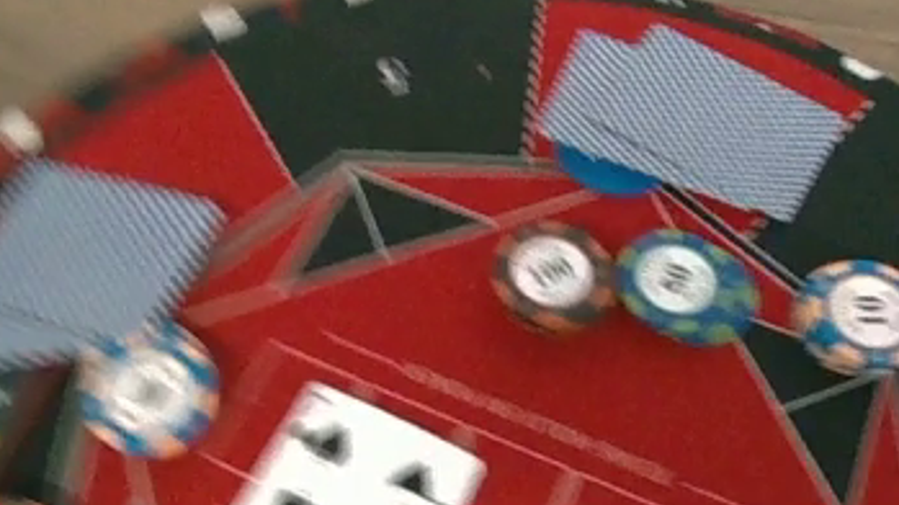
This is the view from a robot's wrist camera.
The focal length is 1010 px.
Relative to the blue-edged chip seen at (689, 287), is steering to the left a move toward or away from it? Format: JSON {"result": "away from"}
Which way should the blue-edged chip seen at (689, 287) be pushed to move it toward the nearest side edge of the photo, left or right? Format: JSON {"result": "right"}
